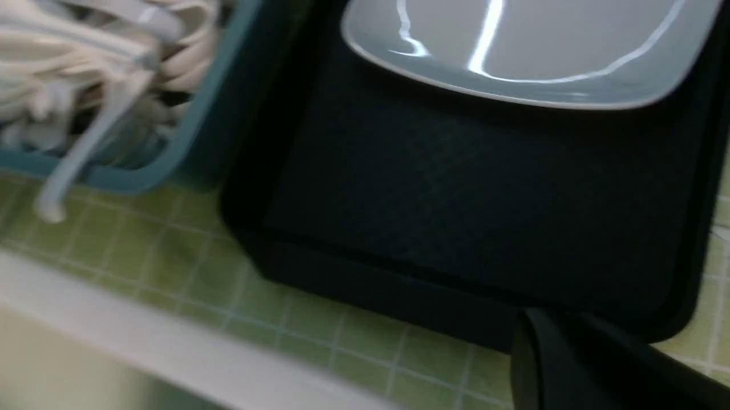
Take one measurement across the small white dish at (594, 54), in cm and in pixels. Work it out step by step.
True span: about 21.9 cm
Edge pixels: (359, 54), (698, 54)
Span in the image = 698 - 359 = 339 px
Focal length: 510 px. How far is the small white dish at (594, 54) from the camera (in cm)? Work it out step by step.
Distance = focal length * true span / span in the image = 510 * 21.9 / 339 = 32.9 cm
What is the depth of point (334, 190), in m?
0.367
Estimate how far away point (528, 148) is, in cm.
34.1
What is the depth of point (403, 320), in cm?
29.5
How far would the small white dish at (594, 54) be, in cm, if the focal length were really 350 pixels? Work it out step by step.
Distance = focal length * true span / span in the image = 350 * 21.9 / 339 = 22.6 cm
